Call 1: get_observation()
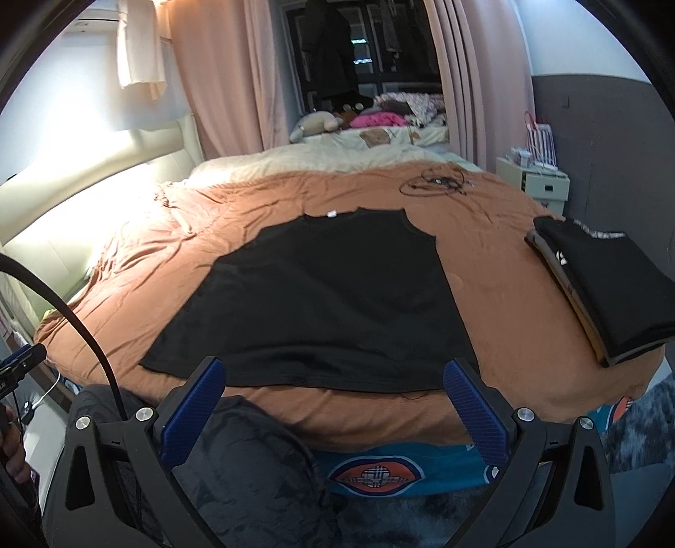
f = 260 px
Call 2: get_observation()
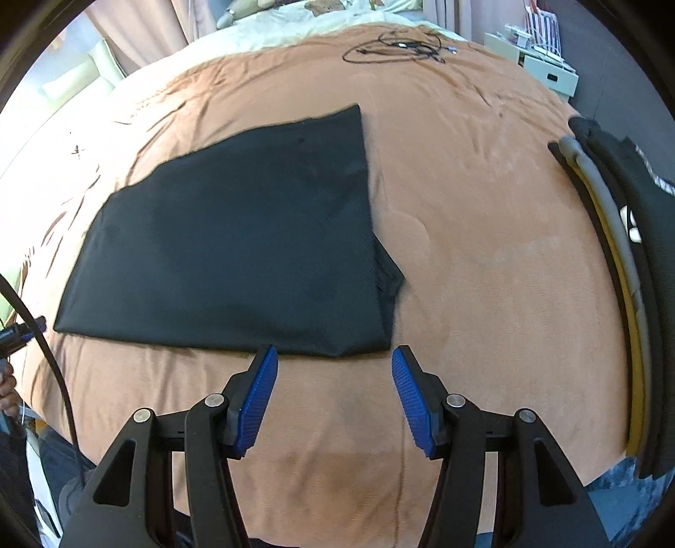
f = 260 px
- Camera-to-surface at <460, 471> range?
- approx. 46 mm
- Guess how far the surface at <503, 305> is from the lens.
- approx. 152 mm
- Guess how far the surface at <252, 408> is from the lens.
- approx. 78 mm
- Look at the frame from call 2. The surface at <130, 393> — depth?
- approx. 166 mm
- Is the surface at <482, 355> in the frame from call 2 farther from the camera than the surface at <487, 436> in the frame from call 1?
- yes
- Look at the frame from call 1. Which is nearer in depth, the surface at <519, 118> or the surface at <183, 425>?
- the surface at <183, 425>
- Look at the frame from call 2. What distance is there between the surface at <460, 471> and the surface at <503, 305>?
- approx. 141 mm
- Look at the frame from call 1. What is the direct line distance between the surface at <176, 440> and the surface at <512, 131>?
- approx. 2059 mm
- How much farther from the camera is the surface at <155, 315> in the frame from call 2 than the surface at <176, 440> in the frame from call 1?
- 125 mm
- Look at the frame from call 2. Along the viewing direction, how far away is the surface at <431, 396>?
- approx. 78 mm
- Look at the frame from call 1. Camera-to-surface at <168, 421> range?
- approx. 63 mm
